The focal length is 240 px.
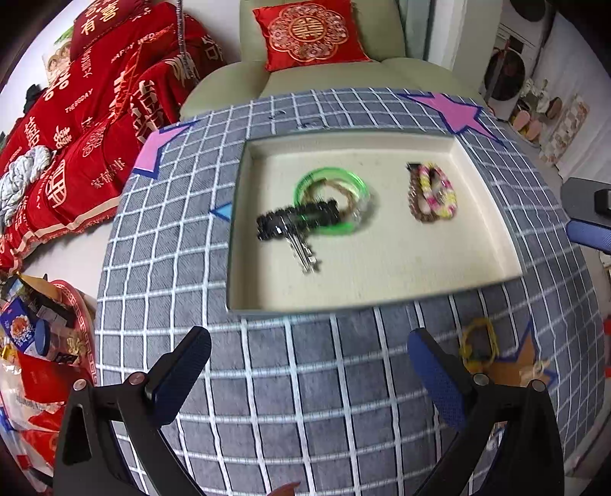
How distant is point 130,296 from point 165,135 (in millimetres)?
325

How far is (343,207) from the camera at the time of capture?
240 millimetres

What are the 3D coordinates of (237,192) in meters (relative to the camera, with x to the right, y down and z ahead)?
(-0.072, -0.070, 0.225)

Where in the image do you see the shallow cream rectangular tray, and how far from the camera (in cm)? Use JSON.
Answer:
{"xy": [382, 267], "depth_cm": 21.2}

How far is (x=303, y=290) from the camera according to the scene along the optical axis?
0.208 m

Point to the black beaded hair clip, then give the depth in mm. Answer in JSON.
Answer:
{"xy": [298, 223], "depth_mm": 217}

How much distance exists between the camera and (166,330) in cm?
20.0

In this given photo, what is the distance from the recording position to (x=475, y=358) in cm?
16.7

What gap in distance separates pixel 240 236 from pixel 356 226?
0.114m

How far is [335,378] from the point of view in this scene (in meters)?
0.177

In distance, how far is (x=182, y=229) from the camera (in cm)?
24.9

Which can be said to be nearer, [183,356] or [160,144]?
[183,356]

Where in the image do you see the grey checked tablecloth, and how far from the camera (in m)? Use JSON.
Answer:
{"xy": [290, 382], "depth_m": 0.178}

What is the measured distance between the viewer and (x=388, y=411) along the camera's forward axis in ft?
0.528

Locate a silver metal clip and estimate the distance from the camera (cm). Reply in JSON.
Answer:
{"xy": [304, 254], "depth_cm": 21.6}

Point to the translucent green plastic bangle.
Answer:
[344,227]

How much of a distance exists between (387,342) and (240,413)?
0.143 meters

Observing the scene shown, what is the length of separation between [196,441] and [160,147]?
0.450 metres

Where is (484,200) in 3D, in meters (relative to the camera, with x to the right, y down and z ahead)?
(0.217, -0.074, 0.225)

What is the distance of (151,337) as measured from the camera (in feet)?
0.645

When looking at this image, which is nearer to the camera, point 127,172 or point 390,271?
point 390,271

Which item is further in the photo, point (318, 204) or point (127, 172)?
point (127, 172)
